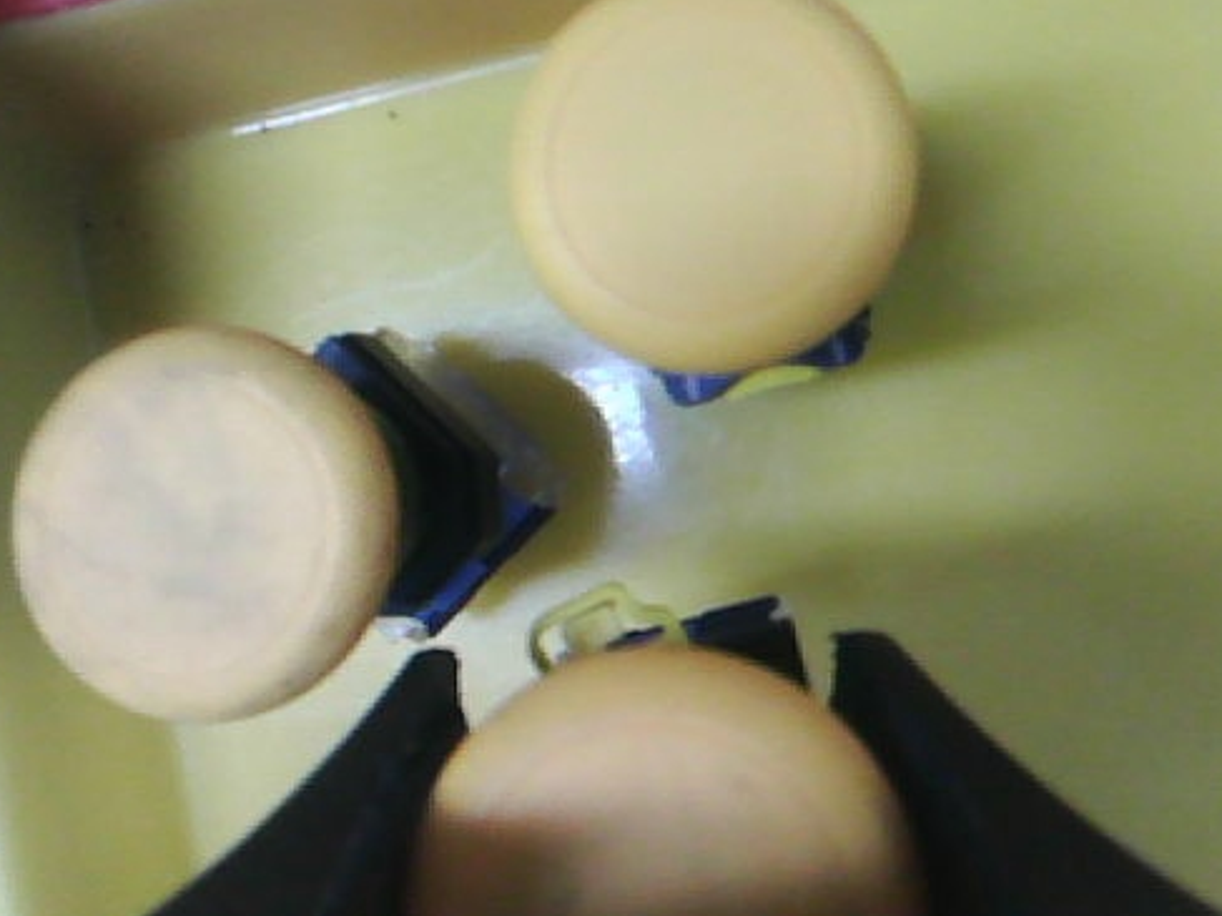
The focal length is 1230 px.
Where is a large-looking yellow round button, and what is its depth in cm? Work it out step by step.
Pixel: (716, 169)
Opposite edges: (536, 80), (891, 258)
Apparent size = √((891 − 536)² + (258 − 80)²) = 397 px
Actual size ≈ 3.7 cm
Distance = focal length × actual size / apparent size = 1230 × 3.7 / 397 = 11.5 cm
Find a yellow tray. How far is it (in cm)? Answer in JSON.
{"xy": [1130, 475], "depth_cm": 18.3}
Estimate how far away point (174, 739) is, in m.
0.198
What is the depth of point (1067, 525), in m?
0.184
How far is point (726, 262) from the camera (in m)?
0.114
